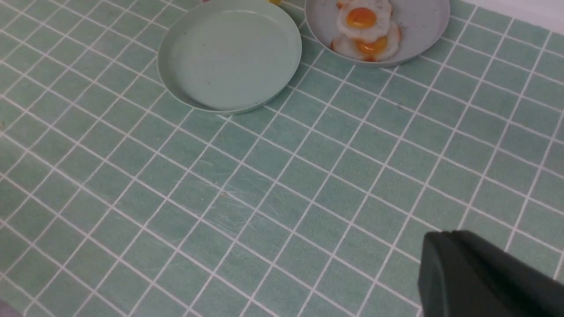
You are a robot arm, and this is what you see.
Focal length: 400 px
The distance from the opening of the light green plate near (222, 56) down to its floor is 1.4 centimetres.
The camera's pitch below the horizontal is 62 deg.
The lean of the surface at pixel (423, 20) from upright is 87 deg.
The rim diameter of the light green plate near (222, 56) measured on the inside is 17.8 centimetres.
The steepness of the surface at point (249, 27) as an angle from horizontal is 4 deg.
